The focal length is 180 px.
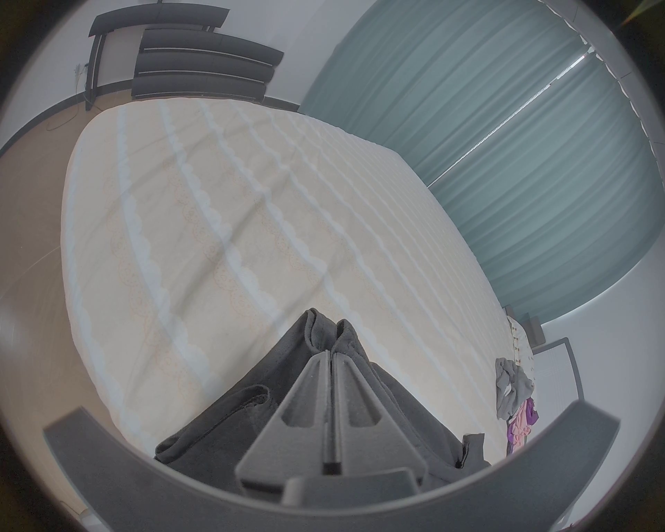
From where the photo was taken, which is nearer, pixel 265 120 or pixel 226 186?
pixel 226 186

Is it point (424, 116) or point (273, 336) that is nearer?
point (273, 336)

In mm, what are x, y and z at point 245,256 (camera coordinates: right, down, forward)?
(-87, -10, 172)

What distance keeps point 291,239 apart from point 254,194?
0.079m

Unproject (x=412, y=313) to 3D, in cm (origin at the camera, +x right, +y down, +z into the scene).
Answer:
(14.0, 8.2, 29.0)

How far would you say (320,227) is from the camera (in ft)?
0.841

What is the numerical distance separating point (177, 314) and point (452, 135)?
1.735m

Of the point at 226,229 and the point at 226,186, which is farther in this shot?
the point at 226,186

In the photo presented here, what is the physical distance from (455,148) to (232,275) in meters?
1.650

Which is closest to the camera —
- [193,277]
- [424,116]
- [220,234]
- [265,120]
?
[193,277]

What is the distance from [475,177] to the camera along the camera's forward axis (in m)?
1.052

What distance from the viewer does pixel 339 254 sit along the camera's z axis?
0.823 ft

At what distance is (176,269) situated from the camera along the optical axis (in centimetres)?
12.5

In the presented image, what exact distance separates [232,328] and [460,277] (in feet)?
2.273

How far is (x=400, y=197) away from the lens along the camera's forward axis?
560mm

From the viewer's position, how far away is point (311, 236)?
0.780 feet

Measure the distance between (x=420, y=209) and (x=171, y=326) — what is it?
2.547 feet

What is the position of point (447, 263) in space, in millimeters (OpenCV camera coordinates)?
(381, -8, 531)

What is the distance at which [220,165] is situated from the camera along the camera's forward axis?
204 mm

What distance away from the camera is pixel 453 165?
1.112m

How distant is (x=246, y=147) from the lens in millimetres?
250

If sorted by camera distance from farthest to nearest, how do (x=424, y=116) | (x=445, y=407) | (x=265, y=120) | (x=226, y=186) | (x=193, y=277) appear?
(x=424, y=116) → (x=265, y=120) → (x=445, y=407) → (x=226, y=186) → (x=193, y=277)

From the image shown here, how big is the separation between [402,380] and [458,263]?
23.84 inches
